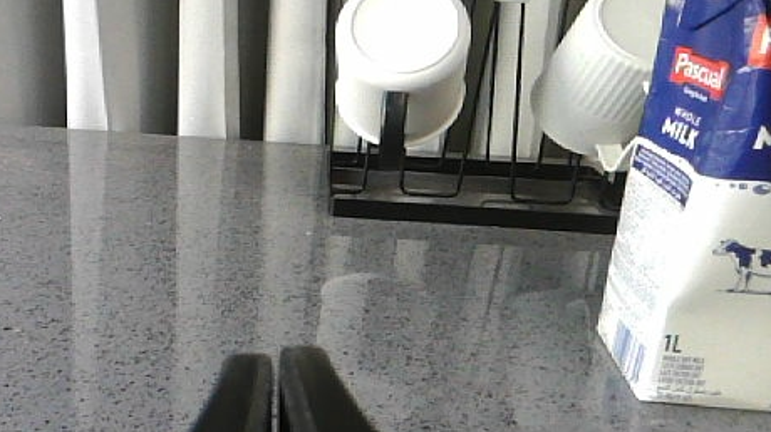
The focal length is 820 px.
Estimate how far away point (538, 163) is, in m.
0.671
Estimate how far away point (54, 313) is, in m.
0.428
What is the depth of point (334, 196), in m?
0.580
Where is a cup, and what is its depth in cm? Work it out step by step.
Pixel: (403, 27)
Endpoints: (337, 61), (465, 61)
Span in pixels = 465 - 337 = 128 px
True span ≈ 8.0 cm
Depth = focal length × true span / span in pixels = 820 × 8.0 / 128 = 51.2 cm
